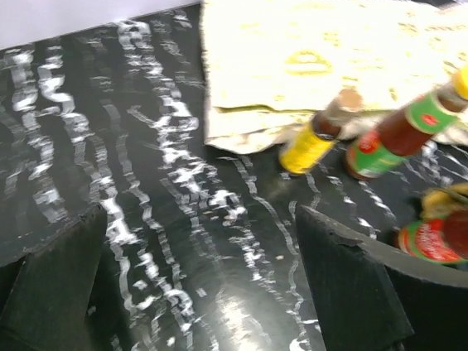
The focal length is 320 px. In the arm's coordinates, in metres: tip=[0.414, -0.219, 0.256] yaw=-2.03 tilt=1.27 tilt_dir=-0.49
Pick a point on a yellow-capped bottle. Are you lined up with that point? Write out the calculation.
Yellow-capped bottle: pixel (398, 138)
Going straight down, the gripper lands at: (181, 270)
Gap right in the picture ≈ 0.223 m
Gap up in the picture ≈ 0.130 m
Picture right, in the arm's axes = (cos(yaw), sin(yaw)) = (cos(-2.03), sin(-2.03)) = (-0.443, -0.896)
Picture up, in the arm's axes = (-sin(yaw), cos(yaw)) = (0.896, -0.443)
Move = gap right × picture right + gap up × picture up = 0.223 × (-0.443, -0.896) + 0.130 × (0.896, -0.443) = (0.018, -0.257) m
New position = tip + move = (0.414, -0.219) + (0.018, -0.257) = (0.432, -0.476) m
Length of the move = √(0.018² + (-0.257)²) = 0.258 m
Lined up (within 0.02 m)? 0.258 ≥ 0.02, so no
